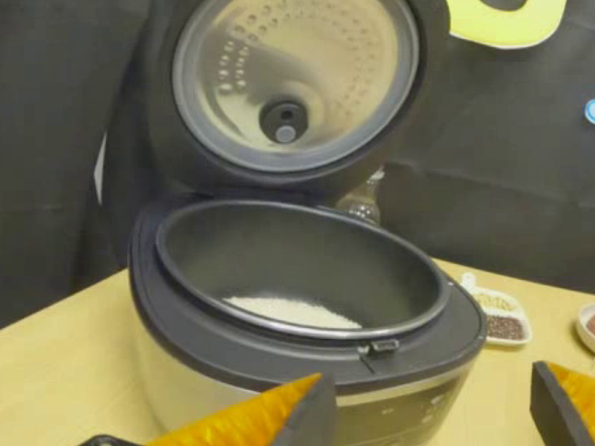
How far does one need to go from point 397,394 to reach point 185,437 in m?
0.15

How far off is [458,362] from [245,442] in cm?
17.4

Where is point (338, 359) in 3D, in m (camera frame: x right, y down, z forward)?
(0.017, 0.083, 0.220)

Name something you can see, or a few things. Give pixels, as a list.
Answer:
- little white rice (271, 310)
- small divided dish (497, 319)

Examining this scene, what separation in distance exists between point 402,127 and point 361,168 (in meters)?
0.06

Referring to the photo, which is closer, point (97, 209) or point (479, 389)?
point (479, 389)

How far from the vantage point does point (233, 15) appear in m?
0.30

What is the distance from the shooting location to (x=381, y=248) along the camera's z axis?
1.329ft

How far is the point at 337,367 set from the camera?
0.697 ft

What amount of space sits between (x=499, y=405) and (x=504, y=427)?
0.04 metres

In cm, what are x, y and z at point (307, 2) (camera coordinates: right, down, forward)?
(-0.3, -19.8, 30.3)

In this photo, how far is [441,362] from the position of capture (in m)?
0.23

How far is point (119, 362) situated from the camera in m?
0.36

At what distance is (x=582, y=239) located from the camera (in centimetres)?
74.4

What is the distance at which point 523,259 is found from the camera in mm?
798

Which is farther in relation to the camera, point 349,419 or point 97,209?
point 97,209

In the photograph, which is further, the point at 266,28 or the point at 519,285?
the point at 519,285

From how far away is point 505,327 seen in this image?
0.55 m
